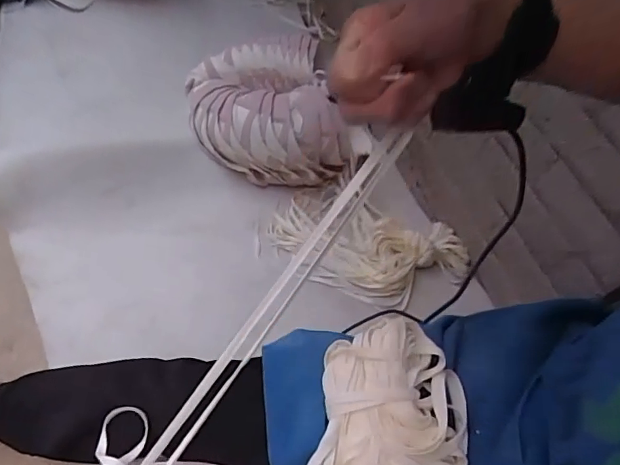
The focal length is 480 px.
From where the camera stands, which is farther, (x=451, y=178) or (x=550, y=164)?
(x=451, y=178)

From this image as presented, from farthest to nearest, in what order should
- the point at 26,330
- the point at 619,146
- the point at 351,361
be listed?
1. the point at 26,330
2. the point at 619,146
3. the point at 351,361

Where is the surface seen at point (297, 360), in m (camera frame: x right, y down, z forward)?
(-0.013, 0.118, 0.435)

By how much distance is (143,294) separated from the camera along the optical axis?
2.809ft

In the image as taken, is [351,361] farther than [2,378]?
No

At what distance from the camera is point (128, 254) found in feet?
2.897

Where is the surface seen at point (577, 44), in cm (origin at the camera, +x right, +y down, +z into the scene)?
(18.6, -13.1, 39.8)

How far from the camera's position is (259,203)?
97.3 centimetres

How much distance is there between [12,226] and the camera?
0.808m

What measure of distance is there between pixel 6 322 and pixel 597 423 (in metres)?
0.811

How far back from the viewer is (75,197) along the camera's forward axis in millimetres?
871

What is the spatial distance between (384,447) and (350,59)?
0.272 metres

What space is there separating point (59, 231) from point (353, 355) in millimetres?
688

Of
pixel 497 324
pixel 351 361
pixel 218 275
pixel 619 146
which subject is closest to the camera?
pixel 351 361

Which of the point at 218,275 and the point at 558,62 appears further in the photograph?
the point at 218,275

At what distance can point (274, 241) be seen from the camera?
0.935 meters

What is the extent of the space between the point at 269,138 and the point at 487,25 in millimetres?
567

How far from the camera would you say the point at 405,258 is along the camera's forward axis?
0.920 meters

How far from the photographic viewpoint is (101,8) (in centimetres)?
127.1

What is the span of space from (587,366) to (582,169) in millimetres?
495

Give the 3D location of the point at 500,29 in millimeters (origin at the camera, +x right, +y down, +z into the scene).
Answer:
(125, -135, 371)

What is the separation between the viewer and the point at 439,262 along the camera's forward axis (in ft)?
3.193

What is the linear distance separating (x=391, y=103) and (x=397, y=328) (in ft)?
0.592
